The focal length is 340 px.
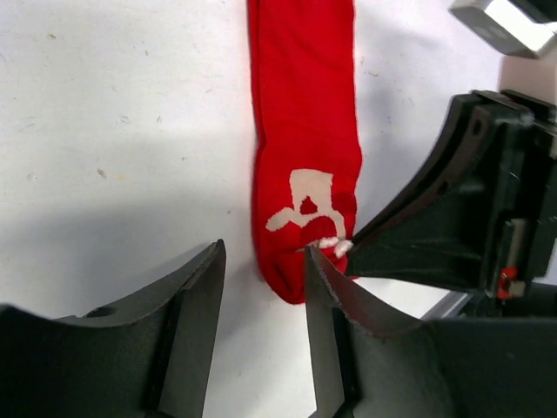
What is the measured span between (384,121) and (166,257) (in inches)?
8.04

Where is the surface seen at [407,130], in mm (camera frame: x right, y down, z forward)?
(115, -71, 299)

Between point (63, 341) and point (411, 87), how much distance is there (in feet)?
1.067

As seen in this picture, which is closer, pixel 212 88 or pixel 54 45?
pixel 54 45

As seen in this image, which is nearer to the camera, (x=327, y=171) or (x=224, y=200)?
(x=224, y=200)

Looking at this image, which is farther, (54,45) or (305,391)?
(305,391)

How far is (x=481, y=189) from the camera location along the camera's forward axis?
0.168m

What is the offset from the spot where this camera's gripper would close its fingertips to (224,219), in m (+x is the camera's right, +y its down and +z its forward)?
(-0.021, -0.014, 0.023)

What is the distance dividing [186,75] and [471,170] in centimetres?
14.2

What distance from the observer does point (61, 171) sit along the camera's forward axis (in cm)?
12.5

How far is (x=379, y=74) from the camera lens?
10.58 inches

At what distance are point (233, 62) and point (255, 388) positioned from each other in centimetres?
17.5

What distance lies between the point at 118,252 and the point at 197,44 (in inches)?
4.06

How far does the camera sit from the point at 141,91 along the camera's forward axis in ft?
0.475

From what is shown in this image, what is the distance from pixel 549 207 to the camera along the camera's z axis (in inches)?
6.04

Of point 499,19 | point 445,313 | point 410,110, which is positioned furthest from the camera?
point 445,313

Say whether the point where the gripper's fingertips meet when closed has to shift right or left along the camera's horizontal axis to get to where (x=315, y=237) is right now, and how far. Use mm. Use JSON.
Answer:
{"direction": "right", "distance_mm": 28}

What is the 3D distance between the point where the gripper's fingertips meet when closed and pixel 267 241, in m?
0.031

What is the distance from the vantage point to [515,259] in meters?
0.172

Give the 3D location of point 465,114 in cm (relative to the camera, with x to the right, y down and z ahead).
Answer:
(10.1, -5.2, 18.2)

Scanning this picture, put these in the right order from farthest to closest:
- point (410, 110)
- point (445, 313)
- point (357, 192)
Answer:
point (445, 313) → point (410, 110) → point (357, 192)

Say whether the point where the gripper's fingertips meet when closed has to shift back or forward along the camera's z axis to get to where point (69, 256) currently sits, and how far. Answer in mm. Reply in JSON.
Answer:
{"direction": "back", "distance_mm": 22}

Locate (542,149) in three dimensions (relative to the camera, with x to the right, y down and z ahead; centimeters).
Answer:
(11.2, -2.6, 14.2)

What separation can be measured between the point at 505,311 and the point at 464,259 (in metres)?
0.292

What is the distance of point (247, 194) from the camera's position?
7.18 inches

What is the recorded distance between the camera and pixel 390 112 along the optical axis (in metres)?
0.280

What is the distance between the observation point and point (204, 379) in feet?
0.370
